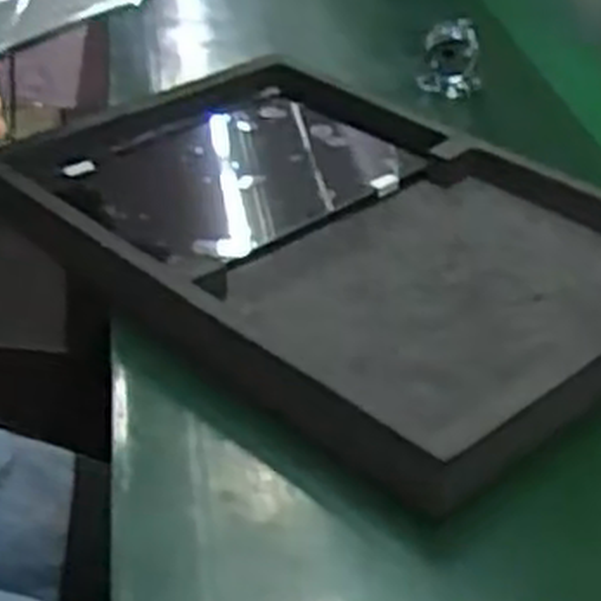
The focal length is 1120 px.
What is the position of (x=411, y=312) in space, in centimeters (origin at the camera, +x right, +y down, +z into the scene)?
(6.8, 0.7, 68.2)

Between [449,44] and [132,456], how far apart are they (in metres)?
0.517

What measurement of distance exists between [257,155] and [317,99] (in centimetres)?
8.5

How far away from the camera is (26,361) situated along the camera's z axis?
43.03 inches

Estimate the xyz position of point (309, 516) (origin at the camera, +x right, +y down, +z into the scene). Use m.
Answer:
(0.004, 0.107, 0.551)

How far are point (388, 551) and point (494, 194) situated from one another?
1.053 feet

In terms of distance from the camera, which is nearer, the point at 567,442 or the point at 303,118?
the point at 567,442

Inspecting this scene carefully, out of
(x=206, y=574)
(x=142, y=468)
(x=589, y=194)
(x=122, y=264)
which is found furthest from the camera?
(x=589, y=194)

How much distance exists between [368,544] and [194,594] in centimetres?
8.9

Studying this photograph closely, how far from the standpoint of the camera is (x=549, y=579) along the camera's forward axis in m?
0.537

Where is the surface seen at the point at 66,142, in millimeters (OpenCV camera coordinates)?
(-164, -111, 784)

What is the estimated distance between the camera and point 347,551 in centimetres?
53.2

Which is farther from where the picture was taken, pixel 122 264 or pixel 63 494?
pixel 63 494

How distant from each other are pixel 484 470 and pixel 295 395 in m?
0.108

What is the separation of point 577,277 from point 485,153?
0.429 ft

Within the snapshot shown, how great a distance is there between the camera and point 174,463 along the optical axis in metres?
0.575

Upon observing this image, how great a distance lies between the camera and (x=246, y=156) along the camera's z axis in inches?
31.86

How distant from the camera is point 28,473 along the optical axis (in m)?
0.821

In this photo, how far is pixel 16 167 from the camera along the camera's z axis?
75.9 cm

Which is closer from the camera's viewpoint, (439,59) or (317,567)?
(317,567)

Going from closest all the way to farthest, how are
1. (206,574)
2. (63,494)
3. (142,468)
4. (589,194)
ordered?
(206,574) < (142,468) < (589,194) < (63,494)

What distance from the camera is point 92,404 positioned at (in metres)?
1.075

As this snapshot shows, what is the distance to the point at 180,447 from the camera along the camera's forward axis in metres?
0.586
